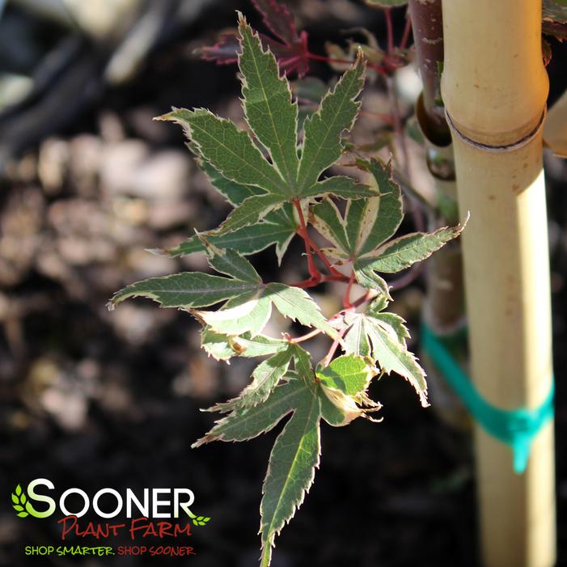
the green maple leaf at x=229, y=290 tip-to-tip length ... 0.038 m
the green maple leaf at x=229, y=290 distance to camera ... 0.200 m
lens-to-thin twig at x=332, y=349 distance ... 0.197 m
